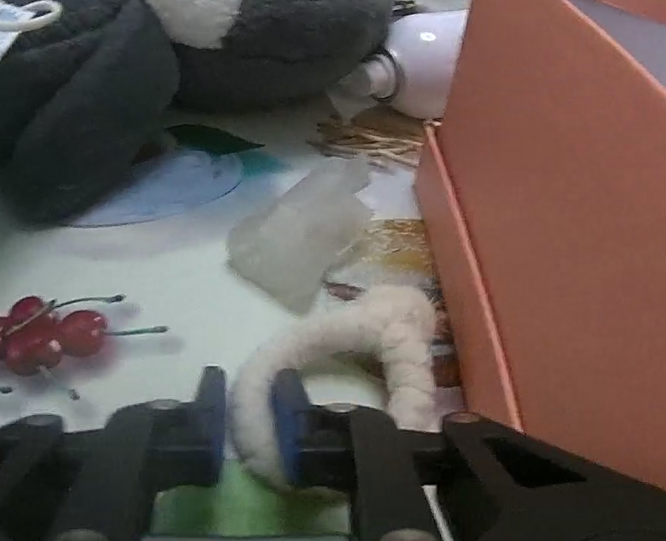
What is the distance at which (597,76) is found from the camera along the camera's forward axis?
119mm

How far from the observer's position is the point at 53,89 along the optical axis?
0.186m

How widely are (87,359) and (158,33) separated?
0.132 m

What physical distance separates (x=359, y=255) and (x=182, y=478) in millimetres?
144

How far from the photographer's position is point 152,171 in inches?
9.25

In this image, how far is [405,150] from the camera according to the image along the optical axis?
0.282 meters

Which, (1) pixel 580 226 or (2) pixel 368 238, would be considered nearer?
(1) pixel 580 226

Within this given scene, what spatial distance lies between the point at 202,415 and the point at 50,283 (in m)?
0.116

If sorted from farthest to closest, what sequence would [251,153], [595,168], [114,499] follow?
[251,153] > [595,168] > [114,499]

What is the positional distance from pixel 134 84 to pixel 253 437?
14.6 cm

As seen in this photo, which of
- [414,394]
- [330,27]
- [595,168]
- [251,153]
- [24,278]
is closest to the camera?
[595,168]

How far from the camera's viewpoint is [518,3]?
0.521 ft

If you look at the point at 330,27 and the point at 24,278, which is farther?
the point at 330,27

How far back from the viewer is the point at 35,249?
19.4 centimetres

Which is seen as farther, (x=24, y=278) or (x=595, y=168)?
(x=24, y=278)

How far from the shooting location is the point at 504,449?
0.086 m

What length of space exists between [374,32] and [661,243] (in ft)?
0.636

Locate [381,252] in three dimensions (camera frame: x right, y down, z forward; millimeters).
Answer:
(20, -7, 228)

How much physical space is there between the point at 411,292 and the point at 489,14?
0.104m

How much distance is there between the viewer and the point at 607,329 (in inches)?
4.47

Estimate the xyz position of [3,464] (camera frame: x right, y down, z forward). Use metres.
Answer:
(-0.046, 0.029, 0.067)

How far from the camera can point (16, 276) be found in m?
0.184

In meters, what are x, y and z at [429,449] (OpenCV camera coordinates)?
(0.017, 0.029, 0.090)
